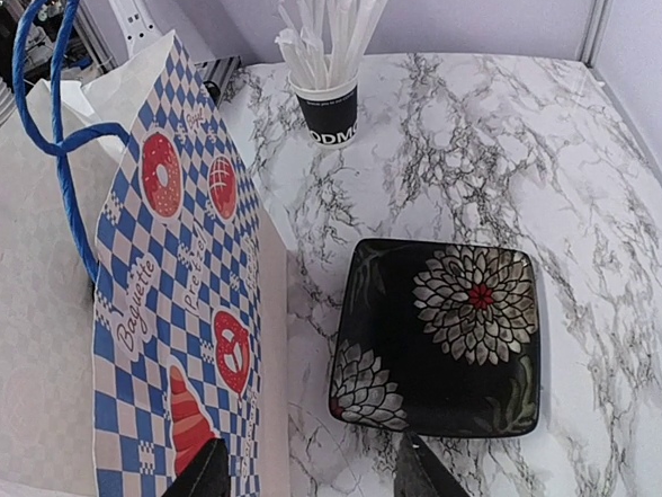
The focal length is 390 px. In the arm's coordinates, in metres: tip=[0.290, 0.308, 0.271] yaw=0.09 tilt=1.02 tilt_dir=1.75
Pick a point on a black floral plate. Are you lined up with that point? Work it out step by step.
Black floral plate: pixel (438, 353)
Where the gripper would land if it went straight down: (352, 472)
Gap right in the picture ≈ 0.088 m
Gap up in the picture ≈ 0.104 m
Picture right, in the arm's axes = (cos(yaw), sin(yaw)) = (cos(0.09), sin(0.09)) = (0.996, 0.090)
Picture up, in the arm's axes = (-sin(yaw), cos(yaw)) = (-0.090, 0.996)
Move = gap right × picture right + gap up × picture up = 0.088 × (0.996, 0.090) + 0.104 × (-0.090, 0.996) = (0.078, 0.112) m
New position = tip + move = (0.290, 0.308) + (0.078, 0.112) = (0.368, 0.420) m
Distance to move = √(0.078² + 0.112²) = 0.136 m
Lined up (within 0.02 m)? 0.136 ≥ 0.02, so no
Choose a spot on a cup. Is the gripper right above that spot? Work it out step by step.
Cup: pixel (329, 109)
Where the gripper would land if it went straight down: (352, 472)
Gap right in the picture ≈ 0.003 m
Gap up in the picture ≈ 0.390 m
Picture right, in the arm's axes = (cos(yaw), sin(yaw)) = (cos(0.09), sin(0.09)) = (0.996, 0.090)
Picture up, in the arm's axes = (-sin(yaw), cos(yaw)) = (-0.090, 0.996)
Move = gap right × picture right + gap up × picture up = 0.003 × (0.996, 0.090) + 0.390 × (-0.090, 0.996) = (-0.032, 0.389) m
New position = tip + move = (0.290, 0.308) + (-0.032, 0.389) = (0.258, 0.697) m
Distance to move = √((-0.032)² + 0.389²) = 0.390 m
Lined up (within 0.02 m)? 0.390 ≥ 0.02, so no
